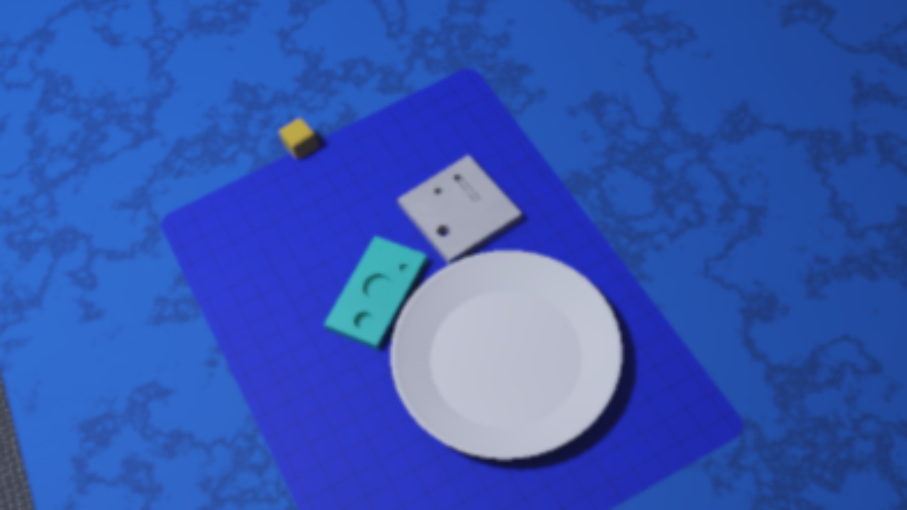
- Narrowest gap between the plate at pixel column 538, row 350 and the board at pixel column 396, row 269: 0.01 meters
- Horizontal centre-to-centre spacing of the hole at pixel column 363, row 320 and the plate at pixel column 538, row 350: 0.10 meters
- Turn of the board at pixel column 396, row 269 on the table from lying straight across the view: 65°
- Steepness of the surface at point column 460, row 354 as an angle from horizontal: 0°
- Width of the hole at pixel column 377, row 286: 0.02 meters
